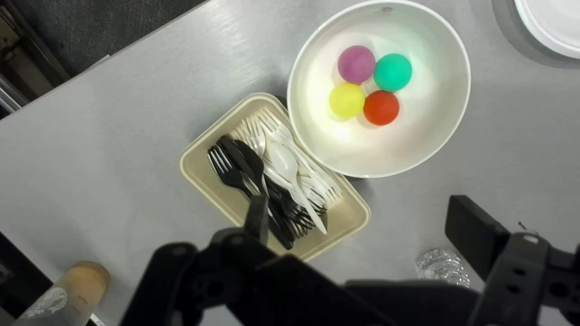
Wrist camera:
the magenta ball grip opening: 1.5 inches
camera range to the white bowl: 13.2 inches
